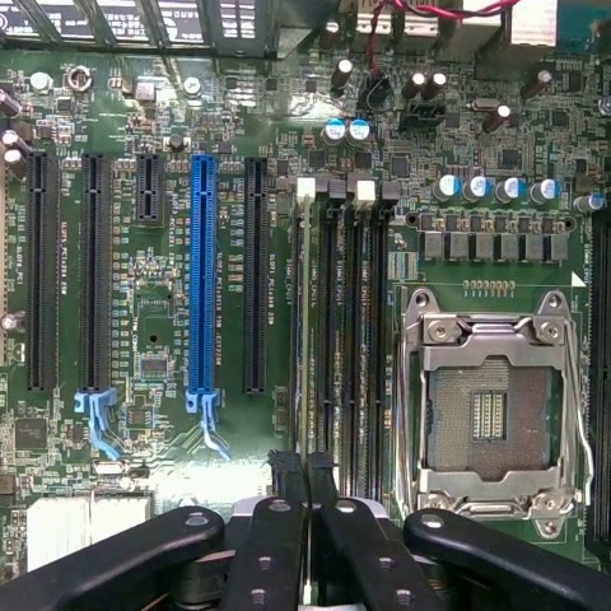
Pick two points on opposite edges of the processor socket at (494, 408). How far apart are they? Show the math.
Real span ≈ 8.2 cm
Opposite edges: (491, 517), (497, 314)
Apparent span = √((497 - 491)² + (517 - 314)²) = 203 px
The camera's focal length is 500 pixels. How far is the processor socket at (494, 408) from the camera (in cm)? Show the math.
Depth = focal length · real span / apparent span = 500 · 8.2 / 203 = 20.2 cm
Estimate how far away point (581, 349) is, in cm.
20.8
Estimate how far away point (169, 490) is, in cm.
19.9
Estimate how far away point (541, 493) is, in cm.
20.3
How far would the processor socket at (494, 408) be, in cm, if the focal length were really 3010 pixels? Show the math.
Depth = focal length · real span / apparent span = 3010 · 8.2 / 203 = 121.6 cm
